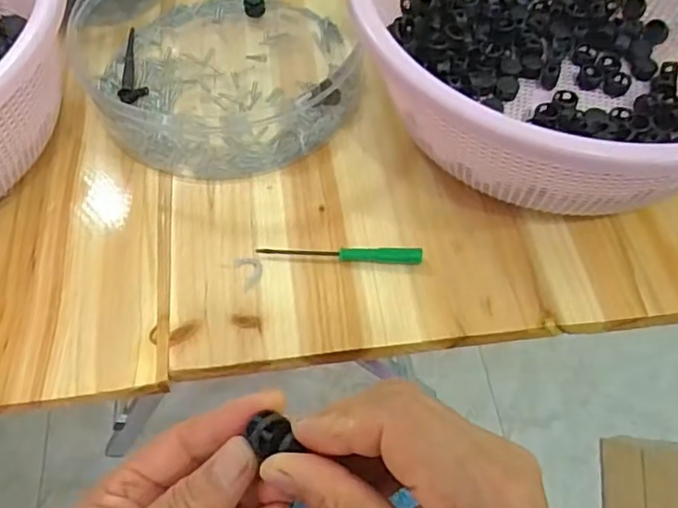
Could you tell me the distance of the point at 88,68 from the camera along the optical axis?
45.9 centimetres

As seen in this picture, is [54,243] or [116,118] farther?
[116,118]

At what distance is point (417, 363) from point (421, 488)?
0.984 meters

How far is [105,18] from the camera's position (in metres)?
0.489

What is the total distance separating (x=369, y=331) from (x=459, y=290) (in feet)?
0.193

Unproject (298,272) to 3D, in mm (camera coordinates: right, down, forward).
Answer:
(-24, 11, 363)

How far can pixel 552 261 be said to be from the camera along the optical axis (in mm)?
367

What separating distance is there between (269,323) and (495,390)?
2.941 feet

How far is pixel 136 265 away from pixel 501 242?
8.79 inches

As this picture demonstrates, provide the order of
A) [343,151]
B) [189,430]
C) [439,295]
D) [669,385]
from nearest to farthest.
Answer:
[189,430], [439,295], [343,151], [669,385]

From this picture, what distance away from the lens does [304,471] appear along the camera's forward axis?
0.690 feet

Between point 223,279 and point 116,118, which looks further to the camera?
point 116,118

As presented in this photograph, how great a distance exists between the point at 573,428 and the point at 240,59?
932 mm

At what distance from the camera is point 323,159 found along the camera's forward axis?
0.411m

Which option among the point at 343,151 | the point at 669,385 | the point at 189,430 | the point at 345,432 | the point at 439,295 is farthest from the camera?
the point at 669,385

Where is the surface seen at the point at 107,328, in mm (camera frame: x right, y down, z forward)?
(-131, 42, 346)

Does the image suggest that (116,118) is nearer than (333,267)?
No

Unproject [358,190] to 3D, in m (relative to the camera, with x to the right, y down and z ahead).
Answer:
(0.013, -0.041, 0.396)

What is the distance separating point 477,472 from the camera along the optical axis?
0.183 m

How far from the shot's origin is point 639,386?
1.142 m

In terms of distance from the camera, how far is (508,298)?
13.86 inches

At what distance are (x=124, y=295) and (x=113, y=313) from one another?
0.013 m

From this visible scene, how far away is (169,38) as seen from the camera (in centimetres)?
47.6
